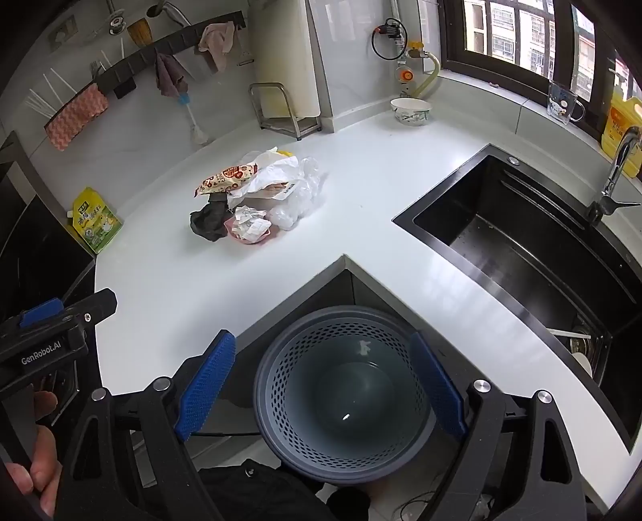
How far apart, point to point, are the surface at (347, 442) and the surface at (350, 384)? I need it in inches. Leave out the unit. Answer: 5.3
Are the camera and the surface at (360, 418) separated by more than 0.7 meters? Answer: No
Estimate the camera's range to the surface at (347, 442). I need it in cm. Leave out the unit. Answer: 42.2
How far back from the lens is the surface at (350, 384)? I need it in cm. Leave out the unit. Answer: 50.7
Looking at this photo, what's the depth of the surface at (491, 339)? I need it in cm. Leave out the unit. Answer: 23.9
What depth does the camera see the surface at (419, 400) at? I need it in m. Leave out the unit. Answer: 0.330
